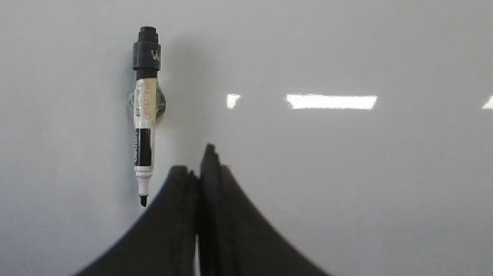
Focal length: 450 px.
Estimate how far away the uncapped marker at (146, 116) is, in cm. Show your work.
Actual size: about 1.7 cm
Opposite edges: (133, 116), (156, 116)
Apparent size = 156 - 133 = 23 px
Distance = focal length * actual size / apparent size = 450 * 1.7 / 23 = 33.3 cm
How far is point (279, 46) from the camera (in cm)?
37.5
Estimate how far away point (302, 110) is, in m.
0.369
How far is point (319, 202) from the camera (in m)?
0.362
